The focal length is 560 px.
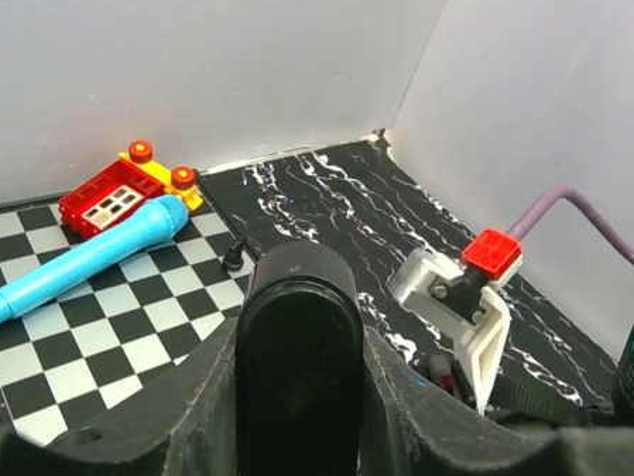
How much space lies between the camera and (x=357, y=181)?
865 millimetres

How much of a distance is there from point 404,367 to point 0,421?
0.448 metres

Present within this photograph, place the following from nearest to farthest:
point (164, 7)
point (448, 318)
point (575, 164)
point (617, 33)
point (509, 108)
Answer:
point (448, 318), point (164, 7), point (617, 33), point (575, 164), point (509, 108)

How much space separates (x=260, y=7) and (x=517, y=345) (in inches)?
20.49

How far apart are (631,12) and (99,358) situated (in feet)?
2.297

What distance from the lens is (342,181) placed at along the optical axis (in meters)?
0.853

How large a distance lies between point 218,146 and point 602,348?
0.591 meters

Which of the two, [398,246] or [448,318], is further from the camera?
[398,246]

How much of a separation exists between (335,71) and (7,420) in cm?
61.7

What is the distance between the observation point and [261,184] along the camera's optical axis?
79.6cm

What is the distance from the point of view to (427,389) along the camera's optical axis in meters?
0.096

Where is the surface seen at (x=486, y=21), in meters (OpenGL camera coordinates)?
(0.243, 0.309, -0.812)

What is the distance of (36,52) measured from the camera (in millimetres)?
541

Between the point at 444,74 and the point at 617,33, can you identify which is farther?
the point at 444,74

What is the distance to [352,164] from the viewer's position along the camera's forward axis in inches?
35.36

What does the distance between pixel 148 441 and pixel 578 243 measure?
31.05 inches

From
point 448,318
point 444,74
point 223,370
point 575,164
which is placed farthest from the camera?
point 444,74

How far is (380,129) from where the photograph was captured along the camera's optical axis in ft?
3.261

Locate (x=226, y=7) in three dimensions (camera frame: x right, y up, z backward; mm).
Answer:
(-104, 263, -644)

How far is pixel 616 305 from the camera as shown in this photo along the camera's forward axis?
73.5 centimetres

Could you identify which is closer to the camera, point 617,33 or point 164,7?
point 164,7

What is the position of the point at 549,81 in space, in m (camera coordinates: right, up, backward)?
(0.311, 0.208, -0.751)

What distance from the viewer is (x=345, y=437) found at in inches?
4.80
